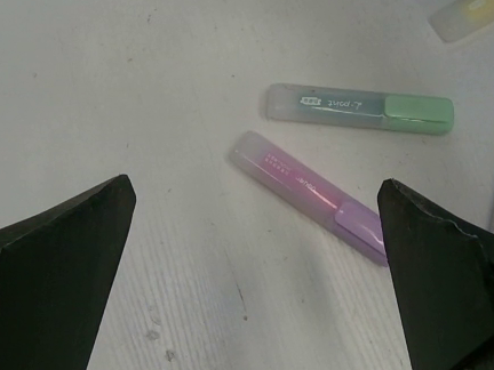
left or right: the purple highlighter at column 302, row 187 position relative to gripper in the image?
right
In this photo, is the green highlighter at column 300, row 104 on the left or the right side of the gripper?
right
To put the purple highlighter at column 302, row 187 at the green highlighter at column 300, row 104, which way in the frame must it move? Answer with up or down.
up
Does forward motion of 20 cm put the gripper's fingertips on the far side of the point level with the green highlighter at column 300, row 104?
Yes
